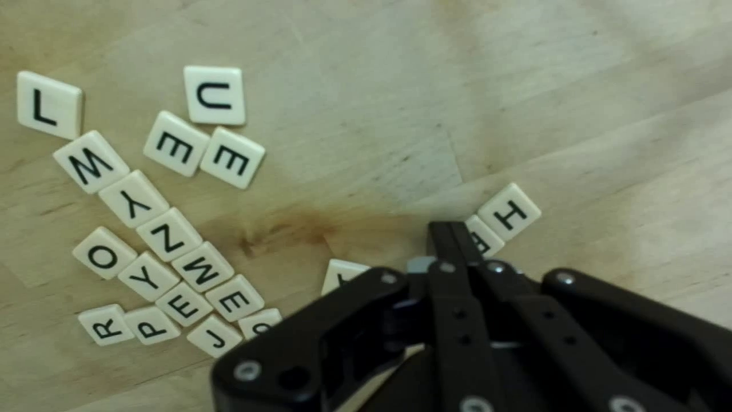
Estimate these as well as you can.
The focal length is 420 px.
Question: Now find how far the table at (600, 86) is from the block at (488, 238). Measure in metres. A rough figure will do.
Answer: 0.07 m

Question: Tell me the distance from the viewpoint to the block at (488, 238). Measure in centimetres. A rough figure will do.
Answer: 18 cm

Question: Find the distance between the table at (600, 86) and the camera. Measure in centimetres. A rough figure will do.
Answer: 15 cm

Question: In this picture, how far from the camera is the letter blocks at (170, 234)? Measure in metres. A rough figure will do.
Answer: 0.17 m

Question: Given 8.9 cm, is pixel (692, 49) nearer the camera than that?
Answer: nope

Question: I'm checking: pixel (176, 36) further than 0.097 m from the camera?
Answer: yep

